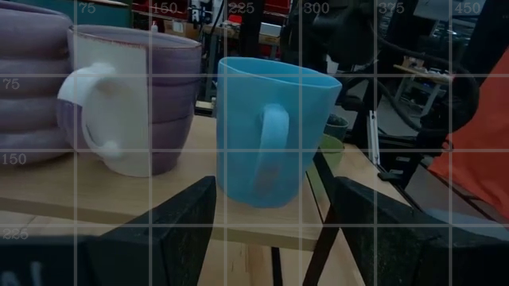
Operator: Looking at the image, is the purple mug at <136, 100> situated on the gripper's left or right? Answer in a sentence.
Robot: To grasp the purple mug at <136, 100>, the jaws have to slide left.
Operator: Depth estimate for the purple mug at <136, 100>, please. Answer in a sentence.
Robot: In camera coordinates, the purple mug at <136, 100> has a depth of 16.2 cm.
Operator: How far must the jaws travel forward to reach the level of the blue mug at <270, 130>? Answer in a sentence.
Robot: Ignoring sideways offset, the blue mug at <270, 130> is ahead of the fingertips along the approach axis by 3.4 cm.
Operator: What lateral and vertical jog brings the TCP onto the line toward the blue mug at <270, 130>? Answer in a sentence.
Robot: In the wrist camera view, aligning the jaws with the blue mug at <270, 130> takes a move of 0.3 cm to the left and 1.6 cm up.
